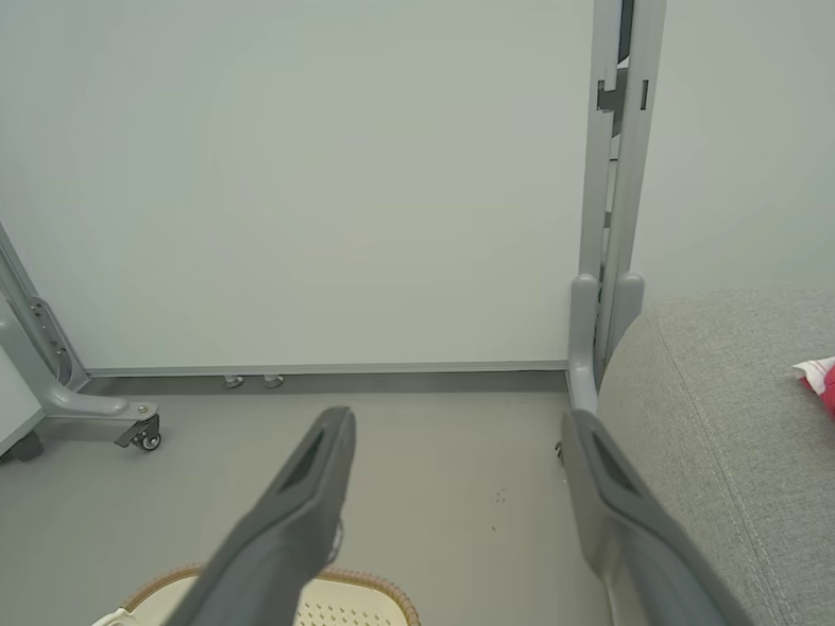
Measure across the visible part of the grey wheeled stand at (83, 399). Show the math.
True span ≈ 27.9 cm
Endpoints: (6, 354), (158, 444)
Apparent span = √((158 − 6)² + (444 − 354)²) = 177 px
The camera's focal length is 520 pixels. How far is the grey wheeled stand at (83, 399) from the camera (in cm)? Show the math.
Depth = focal length × true span ÷ apparent span = 520 × 27.9 ÷ 177 = 82.0 cm
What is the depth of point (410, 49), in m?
0.66
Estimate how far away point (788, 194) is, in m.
0.70
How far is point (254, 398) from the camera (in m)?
1.02
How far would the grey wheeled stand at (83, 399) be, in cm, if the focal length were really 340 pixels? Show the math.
Depth = focal length × true span ÷ apparent span = 340 × 27.9 ÷ 177 = 53.6 cm
